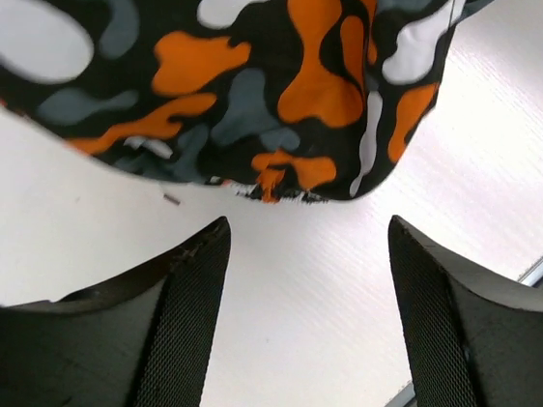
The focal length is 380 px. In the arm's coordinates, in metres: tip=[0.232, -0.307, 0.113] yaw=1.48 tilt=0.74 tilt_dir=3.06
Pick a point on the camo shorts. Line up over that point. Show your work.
Camo shorts: at (290, 70)
Where the gripper would land: (312, 194)
Error right in the image ~ -0.010 m
Error up in the image ~ 0.064 m
Image right, in the arm's axes = (cos(yaw), sin(yaw)) = (cos(1.48), sin(1.48)) = (0.091, 0.996)
Image up, in the arm's axes = (-sin(yaw), cos(yaw)) = (-0.996, 0.091)
Move = error right * image right + error up * image up = -0.010 * (0.091, 0.996) + 0.064 * (-0.996, 0.091) = (-0.065, -0.004) m
Target = tip + move = (0.232, -0.307) + (-0.065, -0.004) = (0.167, -0.311) m
Length of the move = sqrt((-0.065)**2 + (-0.004)**2) = 0.065 m
Lined up to begin with (within 0.02 m)? 0.065 >= 0.02, so no
